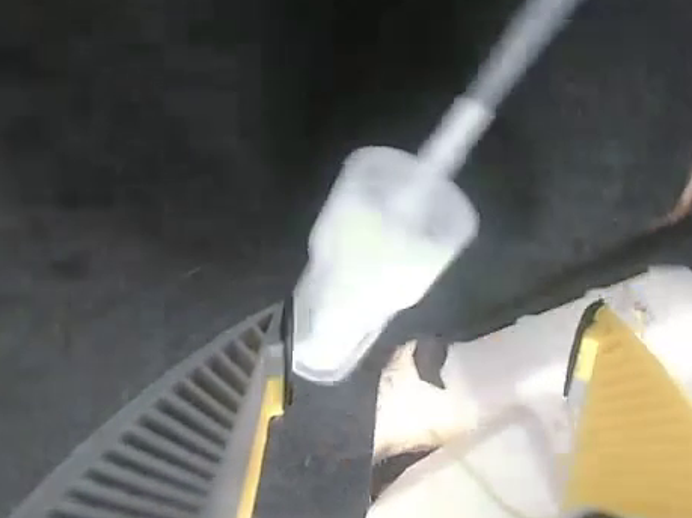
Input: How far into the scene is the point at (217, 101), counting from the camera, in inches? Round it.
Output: 4 in
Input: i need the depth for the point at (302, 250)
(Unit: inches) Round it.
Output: 5 in
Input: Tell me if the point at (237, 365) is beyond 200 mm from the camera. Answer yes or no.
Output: no
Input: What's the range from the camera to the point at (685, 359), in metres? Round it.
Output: 0.15 m
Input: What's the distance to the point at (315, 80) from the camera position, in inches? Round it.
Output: 4 in
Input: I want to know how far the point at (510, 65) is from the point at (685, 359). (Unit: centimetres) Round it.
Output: 8 cm
